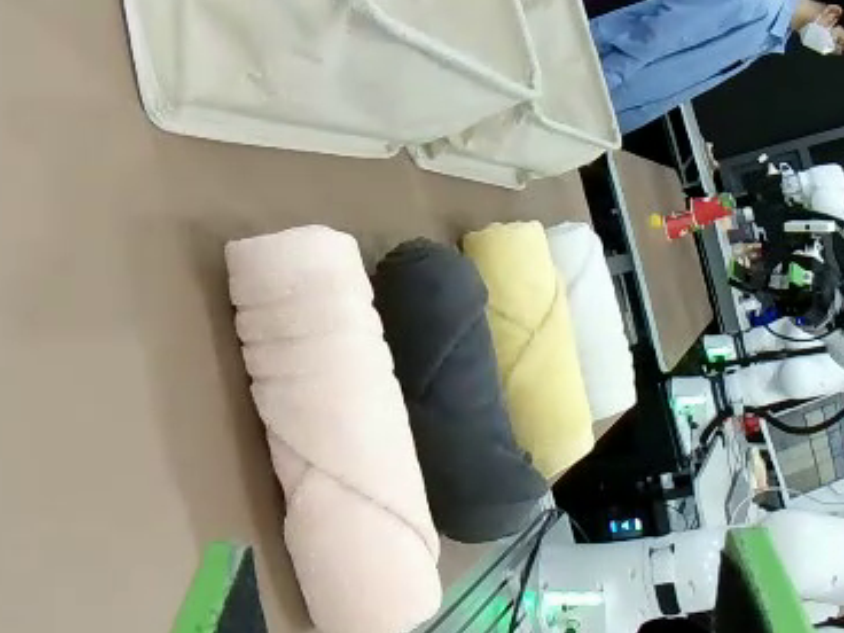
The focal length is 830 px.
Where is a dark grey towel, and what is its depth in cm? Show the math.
Location: (482, 482)
Opposite edges: (409, 241), (500, 535)
Size in the image = √((500 − 409)² + (535 − 241)²) = 308 px
Real size ≈ 20.6 cm
Depth = focal length × real size / size in the image = 830 × 20.6 / 308 = 55.5 cm
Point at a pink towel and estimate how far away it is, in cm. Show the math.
Location: (329, 397)
Opposite edges: (272, 449), (405, 416)
Size in the image = √((405 − 272)² + (449 − 416)²) = 137 px
Real size ≈ 7.1 cm
Depth = focal length × real size / size in the image = 830 × 7.1 / 137 = 43.0 cm
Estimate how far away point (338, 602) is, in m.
0.400
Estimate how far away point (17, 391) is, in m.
0.297
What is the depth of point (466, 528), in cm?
55.1
